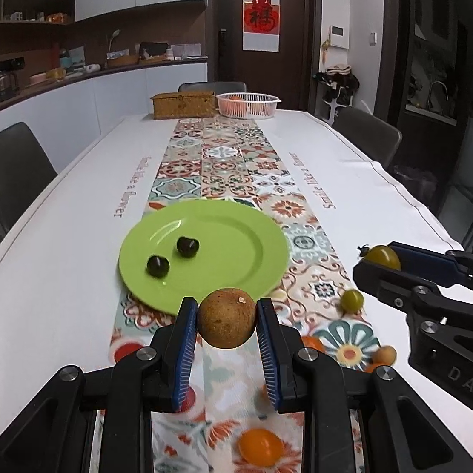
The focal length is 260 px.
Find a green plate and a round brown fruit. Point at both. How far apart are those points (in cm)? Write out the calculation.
Green plate: pixel (242, 246), depth ≈ 35.6 cm
Round brown fruit: pixel (225, 319), depth ≈ 10.3 cm
Gap in the image plane ≈ 3.1 cm
Depth gap = 35.6 − 10.3 = 25.3 cm
Distance = √(gap in the image plane² + depth gap²) = √(3.1² + 25.3²) = 25.5 cm
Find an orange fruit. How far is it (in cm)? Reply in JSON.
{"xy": [261, 448], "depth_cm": 14.8}
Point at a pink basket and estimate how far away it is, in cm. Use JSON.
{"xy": [237, 104], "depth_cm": 89.9}
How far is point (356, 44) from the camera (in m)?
1.562
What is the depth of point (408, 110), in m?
1.516
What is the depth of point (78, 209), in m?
0.447
